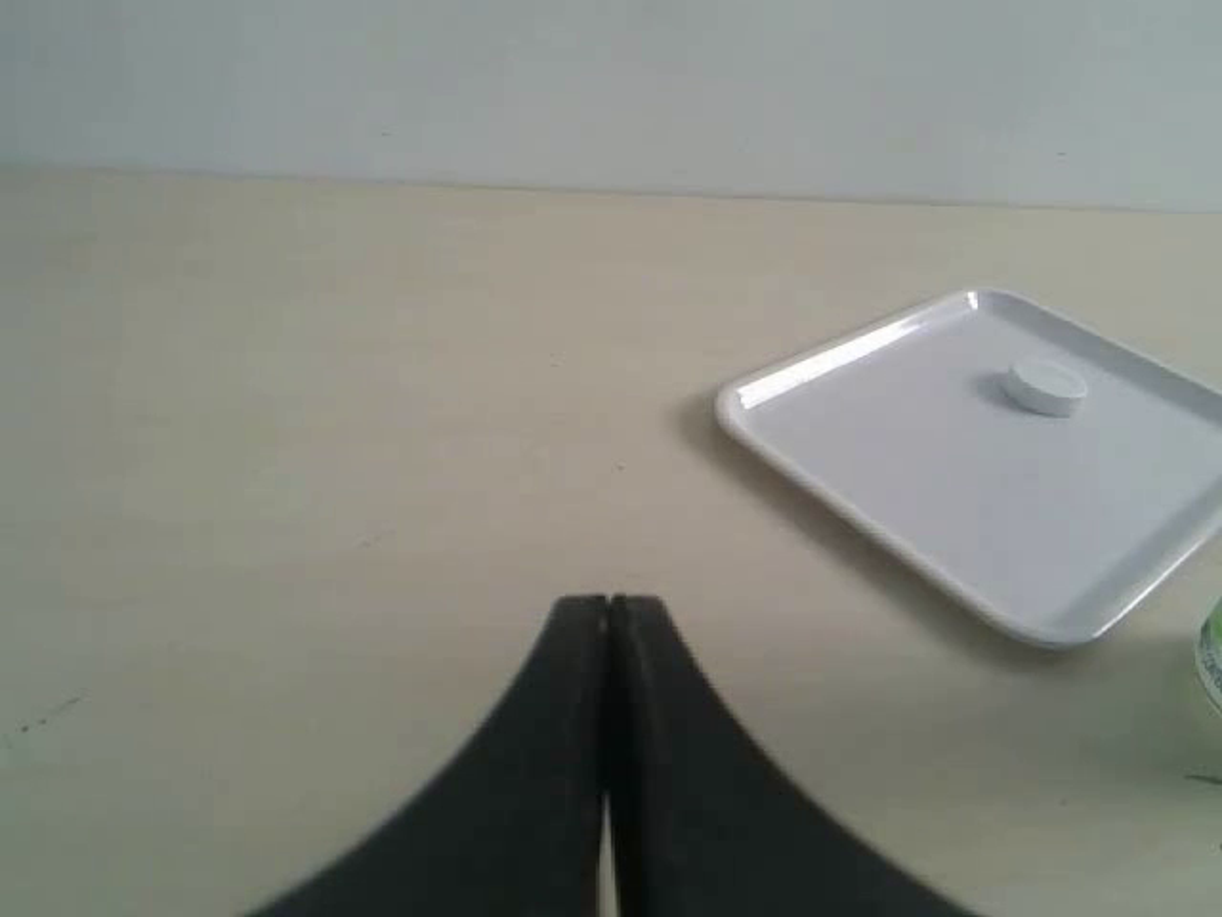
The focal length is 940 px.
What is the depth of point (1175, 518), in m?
0.443
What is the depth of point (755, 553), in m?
0.397
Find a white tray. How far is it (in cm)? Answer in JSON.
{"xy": [1045, 520], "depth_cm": 43.4}
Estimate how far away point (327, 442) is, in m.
0.435
